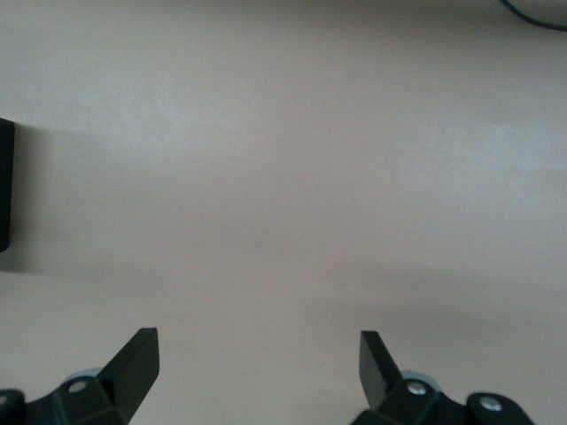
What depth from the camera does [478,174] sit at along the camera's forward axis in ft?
1.870

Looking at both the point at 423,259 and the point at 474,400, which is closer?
the point at 474,400

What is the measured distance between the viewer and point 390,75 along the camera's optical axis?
1.827ft

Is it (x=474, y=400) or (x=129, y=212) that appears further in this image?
(x=129, y=212)

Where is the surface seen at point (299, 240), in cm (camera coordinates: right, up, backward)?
(2.4, -4.5, -58.2)

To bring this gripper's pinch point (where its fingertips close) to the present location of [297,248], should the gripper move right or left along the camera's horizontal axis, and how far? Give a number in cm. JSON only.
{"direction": "right", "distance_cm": 3.0}

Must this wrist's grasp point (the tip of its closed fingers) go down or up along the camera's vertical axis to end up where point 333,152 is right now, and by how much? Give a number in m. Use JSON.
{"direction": "up", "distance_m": 0.161}

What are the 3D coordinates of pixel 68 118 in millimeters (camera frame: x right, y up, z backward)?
(-363, 160, -568)

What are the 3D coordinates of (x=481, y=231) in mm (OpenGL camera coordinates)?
(333, -30, -579)

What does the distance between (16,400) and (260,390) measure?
0.568 m

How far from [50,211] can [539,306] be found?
2.822 ft

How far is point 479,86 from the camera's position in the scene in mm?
557

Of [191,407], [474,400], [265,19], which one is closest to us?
[474,400]

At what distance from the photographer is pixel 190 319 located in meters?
0.597

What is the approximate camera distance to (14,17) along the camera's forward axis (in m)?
0.554

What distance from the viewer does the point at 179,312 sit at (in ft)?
1.954

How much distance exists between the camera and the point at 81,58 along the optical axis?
1.833ft

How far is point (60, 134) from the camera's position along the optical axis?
1.871ft

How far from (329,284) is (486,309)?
27.8cm

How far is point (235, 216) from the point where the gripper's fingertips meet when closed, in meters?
0.426

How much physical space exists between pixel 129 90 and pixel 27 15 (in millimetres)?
201

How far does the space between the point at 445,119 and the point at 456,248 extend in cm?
21.8

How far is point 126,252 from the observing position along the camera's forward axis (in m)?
0.587

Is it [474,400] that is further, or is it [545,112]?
[545,112]

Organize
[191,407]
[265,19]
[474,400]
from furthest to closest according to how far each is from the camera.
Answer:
[191,407]
[265,19]
[474,400]

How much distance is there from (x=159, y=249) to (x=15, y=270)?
258 millimetres

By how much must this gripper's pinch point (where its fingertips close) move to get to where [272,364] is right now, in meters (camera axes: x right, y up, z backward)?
(-0.013, -0.206, -0.439)
